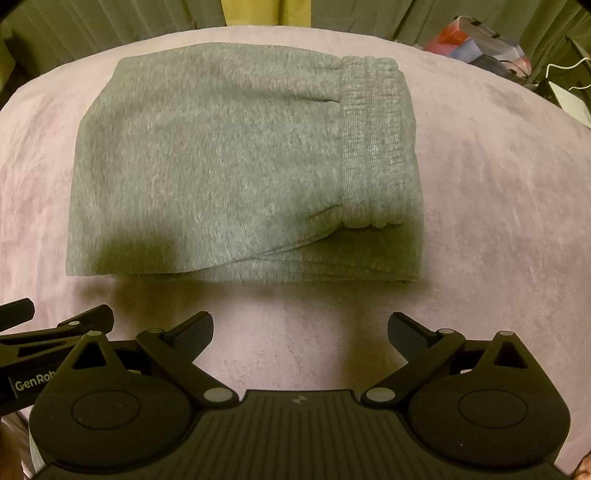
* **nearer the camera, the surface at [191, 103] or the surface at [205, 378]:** The surface at [205, 378]
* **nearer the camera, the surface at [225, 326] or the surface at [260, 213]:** The surface at [260, 213]
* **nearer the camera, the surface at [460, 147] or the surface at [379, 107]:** The surface at [379, 107]
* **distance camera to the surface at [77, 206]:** 7.4 inches
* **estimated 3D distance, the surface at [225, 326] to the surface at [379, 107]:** 7.7 inches
